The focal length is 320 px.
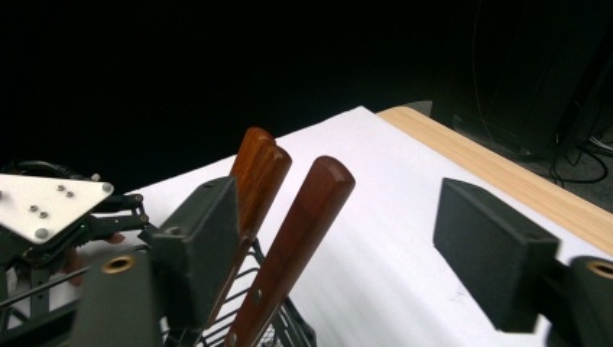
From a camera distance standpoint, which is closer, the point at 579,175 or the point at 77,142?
the point at 77,142

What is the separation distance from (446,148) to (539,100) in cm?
110.0

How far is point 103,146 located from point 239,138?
0.401 meters

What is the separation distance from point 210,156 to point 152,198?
700 mm

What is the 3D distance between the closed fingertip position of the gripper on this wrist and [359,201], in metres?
0.265

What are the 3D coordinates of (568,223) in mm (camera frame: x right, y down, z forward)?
(293, 56, 348)

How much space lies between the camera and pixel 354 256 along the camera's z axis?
0.313 meters

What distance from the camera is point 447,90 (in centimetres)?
137.4

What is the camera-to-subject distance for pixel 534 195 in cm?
38.3

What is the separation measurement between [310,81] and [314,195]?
1062 millimetres

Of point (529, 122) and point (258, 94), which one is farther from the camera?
point (529, 122)

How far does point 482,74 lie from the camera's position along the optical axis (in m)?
1.346

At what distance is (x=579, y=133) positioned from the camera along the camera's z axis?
130.1 centimetres

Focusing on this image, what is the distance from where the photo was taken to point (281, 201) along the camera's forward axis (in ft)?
1.254

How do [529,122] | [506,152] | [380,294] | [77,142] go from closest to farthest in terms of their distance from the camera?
[380,294]
[77,142]
[529,122]
[506,152]

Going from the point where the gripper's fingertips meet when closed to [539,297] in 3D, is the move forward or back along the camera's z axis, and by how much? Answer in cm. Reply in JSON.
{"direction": "back", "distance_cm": 4.6}

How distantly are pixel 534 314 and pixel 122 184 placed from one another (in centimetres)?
109.3

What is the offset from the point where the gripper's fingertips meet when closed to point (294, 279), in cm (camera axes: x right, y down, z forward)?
(-1.3, 3.2, 0.1)

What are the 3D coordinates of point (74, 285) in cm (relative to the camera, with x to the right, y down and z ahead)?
(-20.0, 9.7, 26.9)

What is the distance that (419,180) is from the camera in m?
0.390

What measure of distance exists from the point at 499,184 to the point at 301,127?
2.838 feet

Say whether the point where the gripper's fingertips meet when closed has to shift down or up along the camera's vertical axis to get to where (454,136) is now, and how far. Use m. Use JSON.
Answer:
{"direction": "up", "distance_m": 0.064}

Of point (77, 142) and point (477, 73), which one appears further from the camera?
point (477, 73)

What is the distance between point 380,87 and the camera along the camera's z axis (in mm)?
1307

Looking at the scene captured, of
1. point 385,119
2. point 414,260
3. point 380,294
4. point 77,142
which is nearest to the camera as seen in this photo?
point 380,294

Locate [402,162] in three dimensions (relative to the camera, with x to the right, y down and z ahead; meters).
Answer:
(0.129, -0.014, 0.419)

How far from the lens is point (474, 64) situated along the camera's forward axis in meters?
1.346
